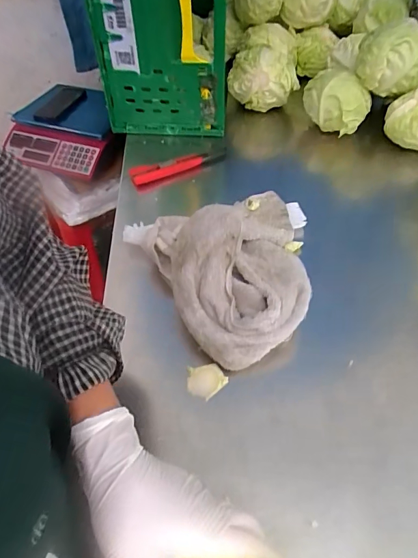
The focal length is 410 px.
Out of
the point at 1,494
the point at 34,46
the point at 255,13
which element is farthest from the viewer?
the point at 34,46

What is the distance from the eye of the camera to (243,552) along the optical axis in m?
0.295

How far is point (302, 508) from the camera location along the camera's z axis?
39.6 cm

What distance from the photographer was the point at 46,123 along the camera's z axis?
3.491 ft

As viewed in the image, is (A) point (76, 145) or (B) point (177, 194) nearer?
(B) point (177, 194)

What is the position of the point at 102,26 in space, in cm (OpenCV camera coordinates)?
(-16.8, -39.9, 62.8)

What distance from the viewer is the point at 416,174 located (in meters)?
0.721

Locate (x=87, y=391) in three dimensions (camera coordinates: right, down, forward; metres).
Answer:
(-0.088, 0.080, 0.307)

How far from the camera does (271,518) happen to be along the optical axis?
1.281ft

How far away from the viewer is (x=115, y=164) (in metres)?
1.080

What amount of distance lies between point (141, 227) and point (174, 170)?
0.157 m

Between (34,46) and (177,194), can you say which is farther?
(34,46)

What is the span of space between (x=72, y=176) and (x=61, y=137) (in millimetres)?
104

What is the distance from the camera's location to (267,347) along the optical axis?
464 millimetres

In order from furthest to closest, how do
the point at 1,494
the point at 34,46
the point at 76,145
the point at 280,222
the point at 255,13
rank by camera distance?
the point at 34,46, the point at 76,145, the point at 255,13, the point at 280,222, the point at 1,494

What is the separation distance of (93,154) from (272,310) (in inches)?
30.65

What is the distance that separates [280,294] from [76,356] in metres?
0.247

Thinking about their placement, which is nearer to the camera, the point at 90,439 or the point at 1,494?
the point at 1,494

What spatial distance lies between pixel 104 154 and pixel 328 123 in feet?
1.996

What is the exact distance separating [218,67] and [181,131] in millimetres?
147

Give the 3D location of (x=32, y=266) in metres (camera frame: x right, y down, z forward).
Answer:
(-0.135, -0.010, 0.318)

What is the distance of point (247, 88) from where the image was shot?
0.766 m

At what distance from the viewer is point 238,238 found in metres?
0.501
